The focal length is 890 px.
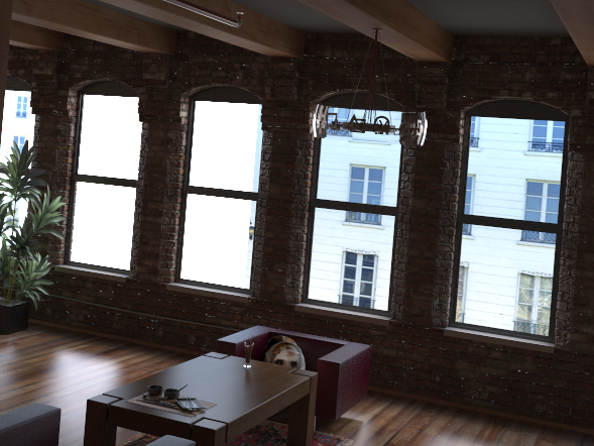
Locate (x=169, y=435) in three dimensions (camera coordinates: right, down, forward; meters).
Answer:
(-0.70, 1.15, 4.96)

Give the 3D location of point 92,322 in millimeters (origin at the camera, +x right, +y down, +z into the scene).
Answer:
(-2274, 1105, 9909)

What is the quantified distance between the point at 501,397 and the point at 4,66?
5530mm

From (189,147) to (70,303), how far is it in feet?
7.39

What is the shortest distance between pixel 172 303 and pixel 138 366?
1.00 m

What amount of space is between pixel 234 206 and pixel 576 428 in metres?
3.81

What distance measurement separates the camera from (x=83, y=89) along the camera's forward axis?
32.9ft

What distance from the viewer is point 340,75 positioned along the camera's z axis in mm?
8723

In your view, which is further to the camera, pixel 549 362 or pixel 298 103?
pixel 298 103

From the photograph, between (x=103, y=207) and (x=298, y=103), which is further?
(x=103, y=207)

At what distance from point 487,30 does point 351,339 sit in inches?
125

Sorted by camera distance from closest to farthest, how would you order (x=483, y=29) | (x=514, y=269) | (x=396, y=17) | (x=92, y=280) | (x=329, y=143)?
1. (x=396, y=17)
2. (x=483, y=29)
3. (x=514, y=269)
4. (x=329, y=143)
5. (x=92, y=280)

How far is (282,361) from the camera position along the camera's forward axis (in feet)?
23.8

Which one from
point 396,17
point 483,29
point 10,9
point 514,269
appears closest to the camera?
point 10,9

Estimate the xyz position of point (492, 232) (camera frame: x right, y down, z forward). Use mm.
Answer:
(1792, 77, 8485)

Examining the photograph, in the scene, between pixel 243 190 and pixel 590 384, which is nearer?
pixel 590 384

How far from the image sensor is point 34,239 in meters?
10.2

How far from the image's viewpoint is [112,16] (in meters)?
8.17

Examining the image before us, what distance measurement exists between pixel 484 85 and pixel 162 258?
379cm

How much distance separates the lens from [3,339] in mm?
9242

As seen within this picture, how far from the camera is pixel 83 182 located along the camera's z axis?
1008 cm

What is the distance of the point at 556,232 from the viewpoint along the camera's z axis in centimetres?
828

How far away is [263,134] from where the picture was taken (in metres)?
9.25
